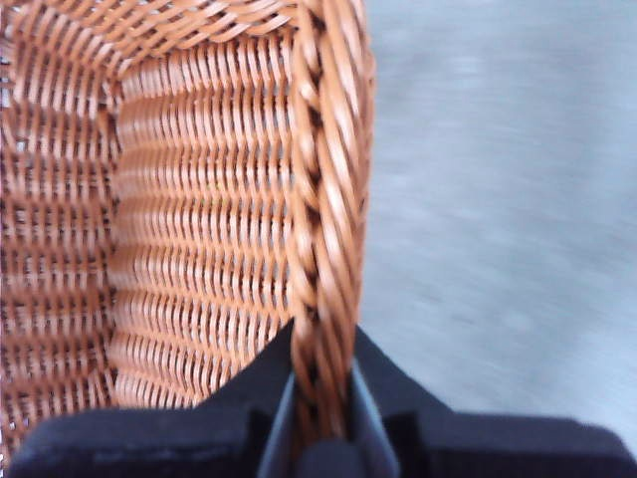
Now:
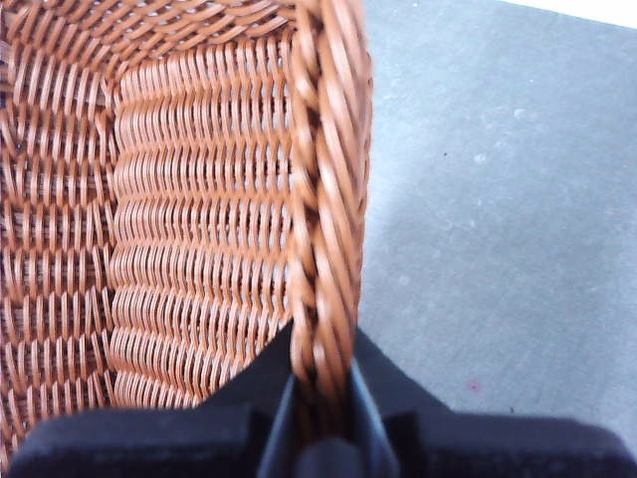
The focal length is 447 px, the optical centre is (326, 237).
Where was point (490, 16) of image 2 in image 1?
out of view
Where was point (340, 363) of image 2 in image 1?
moved
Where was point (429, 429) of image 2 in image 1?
on the gripper
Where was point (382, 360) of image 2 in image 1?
on the gripper
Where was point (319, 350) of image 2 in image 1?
moved
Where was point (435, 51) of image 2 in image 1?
out of view
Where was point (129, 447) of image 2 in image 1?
on the gripper
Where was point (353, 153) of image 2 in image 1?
moved
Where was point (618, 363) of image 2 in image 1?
out of view
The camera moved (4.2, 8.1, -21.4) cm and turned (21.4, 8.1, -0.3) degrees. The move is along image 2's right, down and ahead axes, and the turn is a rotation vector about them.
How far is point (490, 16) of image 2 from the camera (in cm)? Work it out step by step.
Match in image 1: out of view, so can't triangulate
Depth ≈ 64.1 cm
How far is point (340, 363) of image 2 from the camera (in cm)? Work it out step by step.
Match in image 1: it moved, so can't triangulate
Depth ≈ 9.1 cm
